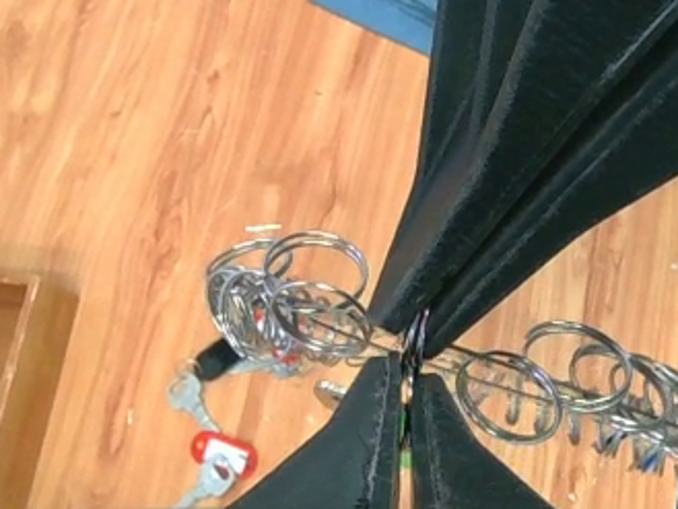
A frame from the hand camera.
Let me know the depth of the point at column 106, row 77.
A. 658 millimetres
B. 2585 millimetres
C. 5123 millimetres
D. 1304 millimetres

A

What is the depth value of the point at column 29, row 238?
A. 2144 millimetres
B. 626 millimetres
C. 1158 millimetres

B

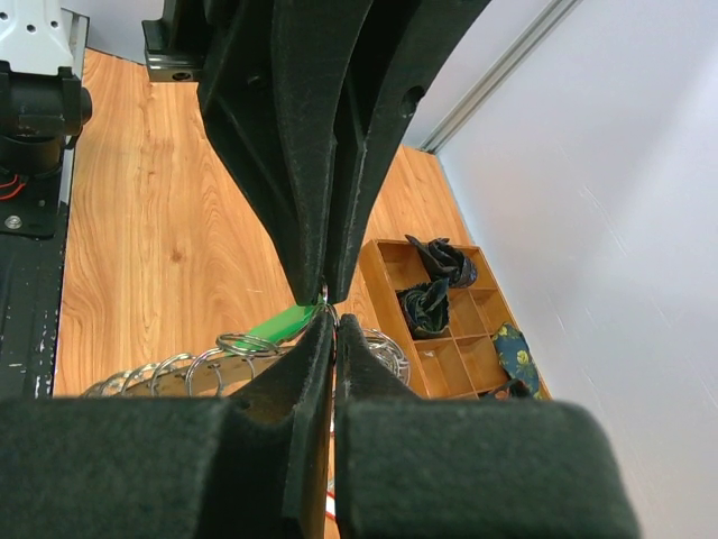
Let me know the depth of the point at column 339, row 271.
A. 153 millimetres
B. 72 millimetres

A

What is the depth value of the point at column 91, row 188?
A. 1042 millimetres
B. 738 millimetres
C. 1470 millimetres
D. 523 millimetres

D

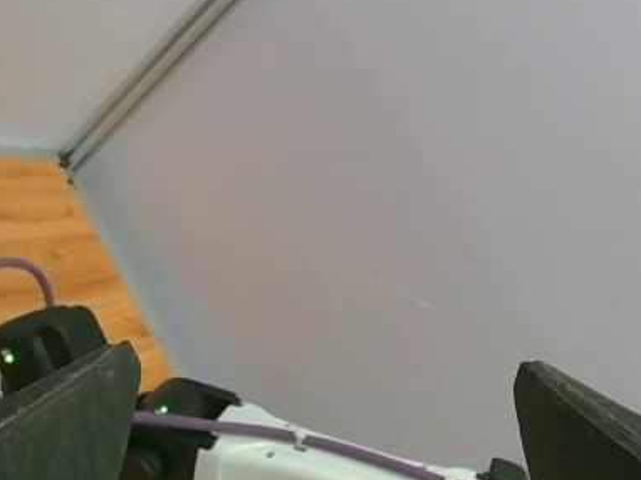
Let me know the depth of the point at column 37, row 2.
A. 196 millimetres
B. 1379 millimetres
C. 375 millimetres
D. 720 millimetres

D

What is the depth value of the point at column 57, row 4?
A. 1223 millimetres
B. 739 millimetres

B

